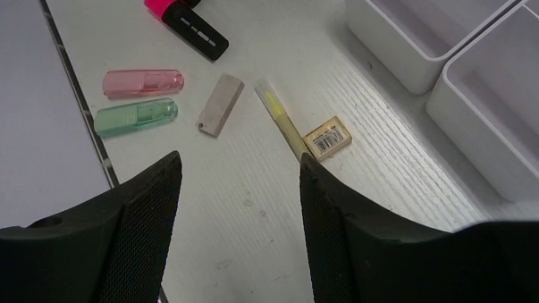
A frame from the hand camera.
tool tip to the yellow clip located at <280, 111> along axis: 11 cm
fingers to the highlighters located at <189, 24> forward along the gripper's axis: 20 cm
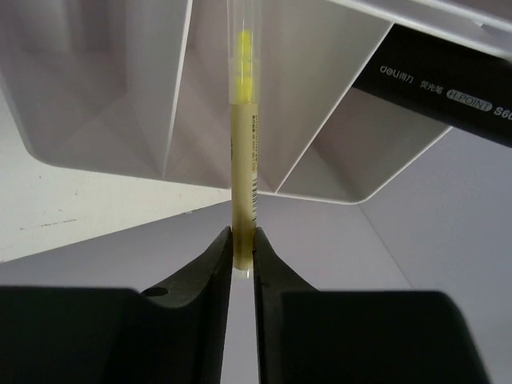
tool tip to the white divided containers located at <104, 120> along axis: 4 cm
